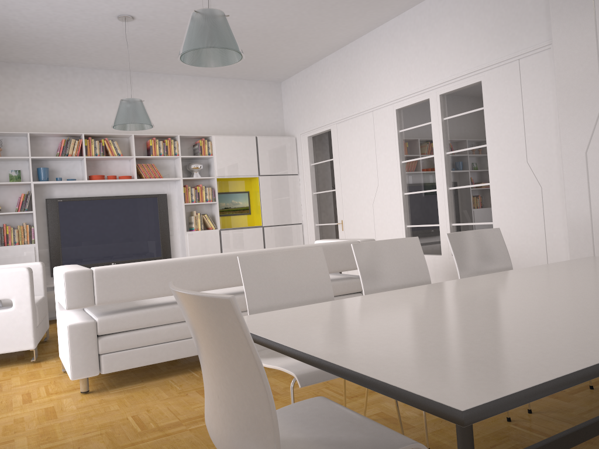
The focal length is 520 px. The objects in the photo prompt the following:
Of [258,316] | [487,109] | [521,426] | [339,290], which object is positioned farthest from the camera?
[487,109]

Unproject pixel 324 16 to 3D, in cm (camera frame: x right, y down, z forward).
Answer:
(30, -238, 625)

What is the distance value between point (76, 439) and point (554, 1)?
4.85 m

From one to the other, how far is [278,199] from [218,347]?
733cm

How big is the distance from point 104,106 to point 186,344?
501cm

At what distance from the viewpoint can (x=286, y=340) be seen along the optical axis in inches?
60.7

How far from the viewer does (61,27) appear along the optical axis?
6010 mm

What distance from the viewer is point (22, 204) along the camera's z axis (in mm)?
6774

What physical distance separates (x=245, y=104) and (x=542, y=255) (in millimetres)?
5499

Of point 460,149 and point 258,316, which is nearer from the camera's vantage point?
point 258,316

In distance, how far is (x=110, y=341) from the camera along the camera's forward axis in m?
3.57

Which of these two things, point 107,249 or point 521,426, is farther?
point 107,249

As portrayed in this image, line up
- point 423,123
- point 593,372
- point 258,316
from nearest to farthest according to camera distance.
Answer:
point 593,372 < point 258,316 < point 423,123

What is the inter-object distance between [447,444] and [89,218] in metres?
6.21

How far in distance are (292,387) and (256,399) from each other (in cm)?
89

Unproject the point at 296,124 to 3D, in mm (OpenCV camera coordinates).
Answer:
(-44, -1507, 8738)

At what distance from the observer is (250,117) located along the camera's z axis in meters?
8.80

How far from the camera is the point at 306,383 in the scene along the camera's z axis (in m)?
2.01

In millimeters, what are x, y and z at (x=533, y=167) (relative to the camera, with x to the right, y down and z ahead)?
(2223, -438, 4921)

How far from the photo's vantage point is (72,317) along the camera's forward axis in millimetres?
3689

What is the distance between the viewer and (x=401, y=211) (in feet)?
21.6

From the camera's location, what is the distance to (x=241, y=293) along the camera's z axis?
13.6ft

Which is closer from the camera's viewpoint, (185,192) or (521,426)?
(521,426)
